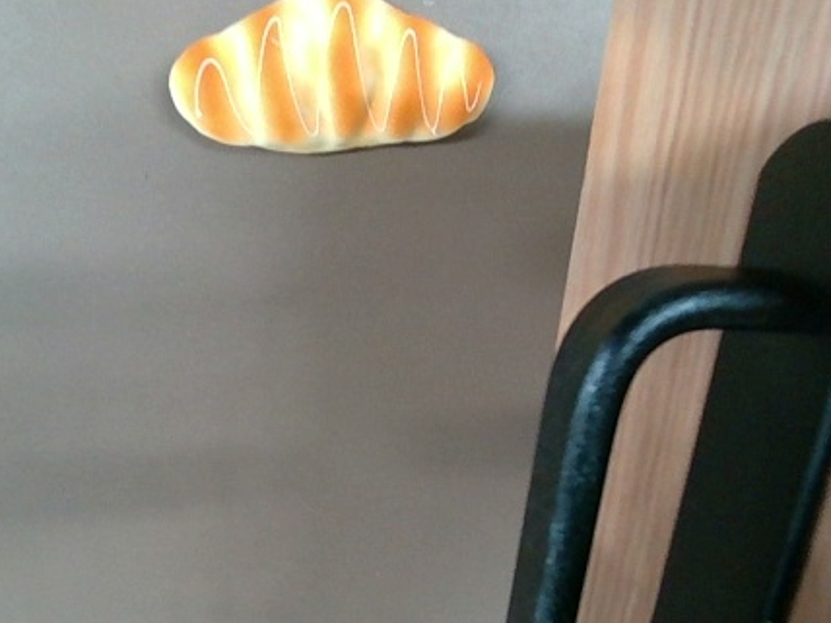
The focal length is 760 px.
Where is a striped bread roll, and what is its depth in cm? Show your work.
Location: (329, 68)
Opposite edges: (171, 68), (494, 68)
Apparent span = 494 - 171 = 323 px
Actual span ≈ 13.3 cm
Distance from the camera = focal length × actual span / apparent span = 760 × 13.3 / 323 = 31.3 cm
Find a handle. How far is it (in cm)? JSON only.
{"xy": [579, 509], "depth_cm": 10.7}
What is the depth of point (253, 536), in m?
0.403
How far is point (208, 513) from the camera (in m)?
0.396
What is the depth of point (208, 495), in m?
0.393
